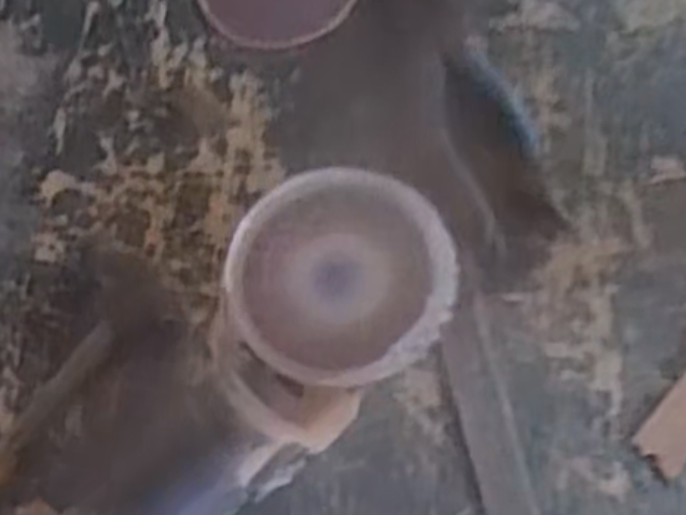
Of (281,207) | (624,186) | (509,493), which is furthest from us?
(624,186)

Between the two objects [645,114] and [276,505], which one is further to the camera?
[645,114]

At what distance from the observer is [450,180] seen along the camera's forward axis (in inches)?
22.76

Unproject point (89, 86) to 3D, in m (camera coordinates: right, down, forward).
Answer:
(-0.144, -0.097, 0.621)

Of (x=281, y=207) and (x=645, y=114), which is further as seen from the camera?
(x=645, y=114)

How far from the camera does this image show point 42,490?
1.760ft

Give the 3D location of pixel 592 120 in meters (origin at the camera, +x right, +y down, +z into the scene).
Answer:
(0.135, -0.074, 0.601)

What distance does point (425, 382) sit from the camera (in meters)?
0.554

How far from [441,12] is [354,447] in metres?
0.248

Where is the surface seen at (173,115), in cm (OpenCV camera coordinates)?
(-9.5, -7.9, 61.1)

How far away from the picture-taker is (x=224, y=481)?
489 millimetres

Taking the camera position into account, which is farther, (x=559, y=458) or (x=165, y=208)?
(x=165, y=208)

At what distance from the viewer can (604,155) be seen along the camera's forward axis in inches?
23.41

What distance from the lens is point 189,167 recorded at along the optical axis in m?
0.601

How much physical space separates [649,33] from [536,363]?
204 millimetres

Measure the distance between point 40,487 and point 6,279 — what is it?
11.4 cm

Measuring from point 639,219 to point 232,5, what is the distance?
25.9 cm

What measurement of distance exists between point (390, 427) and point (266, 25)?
242mm

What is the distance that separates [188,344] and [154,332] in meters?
0.019

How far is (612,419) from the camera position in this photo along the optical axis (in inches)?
21.44

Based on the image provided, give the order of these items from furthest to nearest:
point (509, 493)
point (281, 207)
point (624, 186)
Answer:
1. point (624, 186)
2. point (509, 493)
3. point (281, 207)

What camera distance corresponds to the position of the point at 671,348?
0.556 meters

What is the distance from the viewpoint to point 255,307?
0.468m
